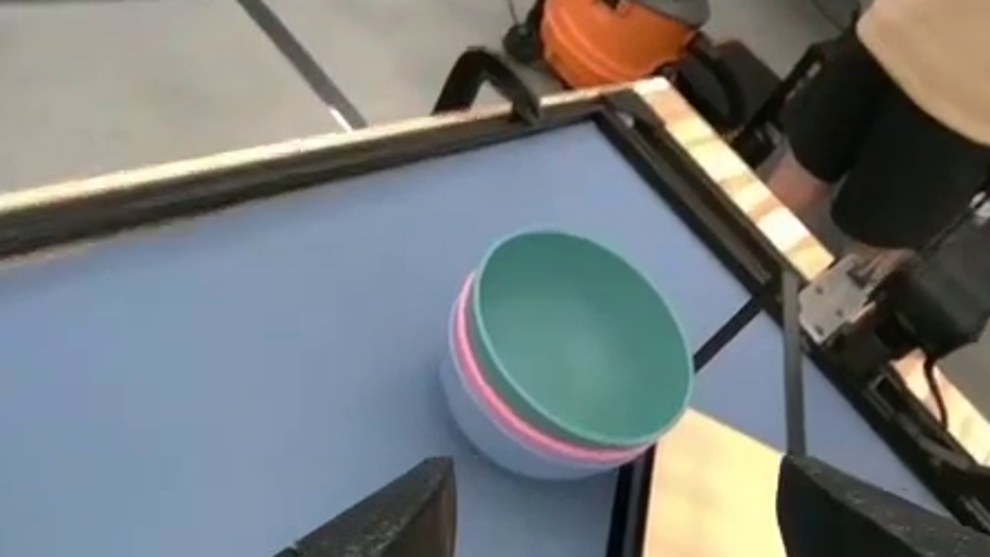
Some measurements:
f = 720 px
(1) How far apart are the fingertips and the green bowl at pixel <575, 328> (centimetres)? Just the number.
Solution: 37.4
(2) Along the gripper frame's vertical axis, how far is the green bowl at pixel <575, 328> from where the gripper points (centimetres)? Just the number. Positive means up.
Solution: -8.5
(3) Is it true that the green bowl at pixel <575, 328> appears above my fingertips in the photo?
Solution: yes
